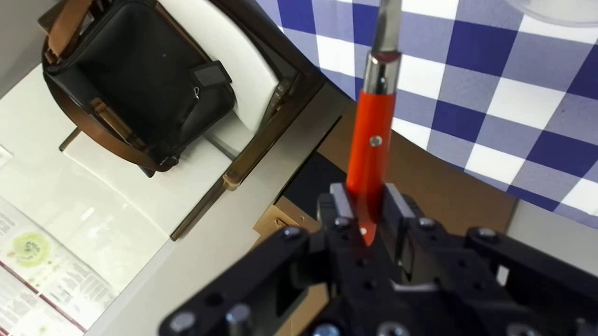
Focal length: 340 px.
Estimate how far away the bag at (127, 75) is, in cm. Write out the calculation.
True size ≈ 33.4 cm
Edge pixels: (78, 127), (177, 25)
Apparent size = √((177 - 78)² + (127 - 25)²) = 142 px
Distance from the camera = focal length · true size / apparent size = 340 · 33.4 / 142 = 80.0 cm
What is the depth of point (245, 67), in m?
0.772
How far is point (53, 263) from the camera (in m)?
1.057
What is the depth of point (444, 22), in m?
0.270
